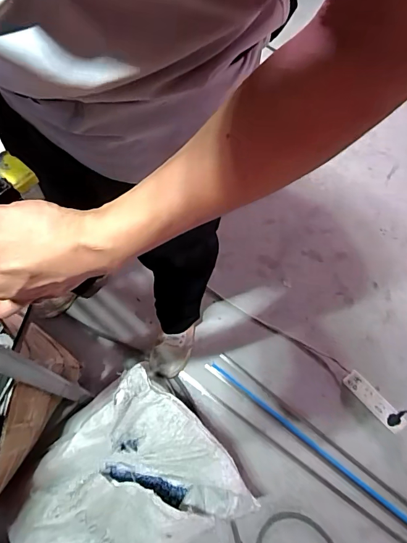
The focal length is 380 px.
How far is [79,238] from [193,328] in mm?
952

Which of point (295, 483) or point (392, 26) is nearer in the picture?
point (392, 26)

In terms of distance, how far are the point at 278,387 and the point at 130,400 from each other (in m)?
0.511

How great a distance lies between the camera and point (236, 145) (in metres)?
0.232

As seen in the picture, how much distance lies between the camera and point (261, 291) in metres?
1.272

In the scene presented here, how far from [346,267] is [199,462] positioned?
837mm

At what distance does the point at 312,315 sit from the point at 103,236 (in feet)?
3.483

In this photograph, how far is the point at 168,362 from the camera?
3.600ft

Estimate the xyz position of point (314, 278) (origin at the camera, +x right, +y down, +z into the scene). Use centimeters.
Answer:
(37.2, 2.3, 129.2)

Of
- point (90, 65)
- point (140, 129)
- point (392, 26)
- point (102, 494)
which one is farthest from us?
point (102, 494)

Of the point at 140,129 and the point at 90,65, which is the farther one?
the point at 140,129

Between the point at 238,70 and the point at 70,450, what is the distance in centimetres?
78.2

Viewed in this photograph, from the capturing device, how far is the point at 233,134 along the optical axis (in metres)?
0.231

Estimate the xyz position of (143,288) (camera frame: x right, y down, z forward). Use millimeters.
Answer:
(-199, 56, 1239)

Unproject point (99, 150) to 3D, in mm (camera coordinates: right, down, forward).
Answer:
(-104, -122, 367)

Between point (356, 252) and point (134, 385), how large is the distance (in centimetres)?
94.6

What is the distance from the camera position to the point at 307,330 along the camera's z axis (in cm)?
120.8

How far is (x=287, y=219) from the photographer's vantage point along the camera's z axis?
1416 millimetres

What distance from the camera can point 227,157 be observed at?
0.235 meters

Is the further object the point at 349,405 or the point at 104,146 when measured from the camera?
the point at 349,405

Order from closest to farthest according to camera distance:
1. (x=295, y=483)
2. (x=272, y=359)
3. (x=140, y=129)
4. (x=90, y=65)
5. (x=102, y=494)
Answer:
1. (x=90, y=65)
2. (x=140, y=129)
3. (x=102, y=494)
4. (x=295, y=483)
5. (x=272, y=359)

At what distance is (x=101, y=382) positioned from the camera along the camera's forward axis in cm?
112.1

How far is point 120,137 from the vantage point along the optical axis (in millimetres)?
352
